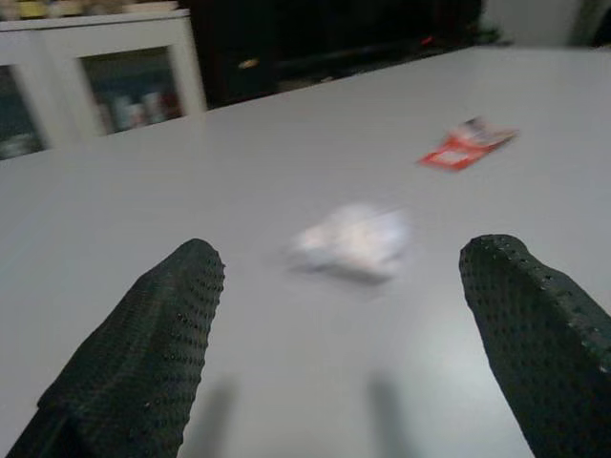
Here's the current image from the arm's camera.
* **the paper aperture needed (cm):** 4.8
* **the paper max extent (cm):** 7.3
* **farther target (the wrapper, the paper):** wrapper
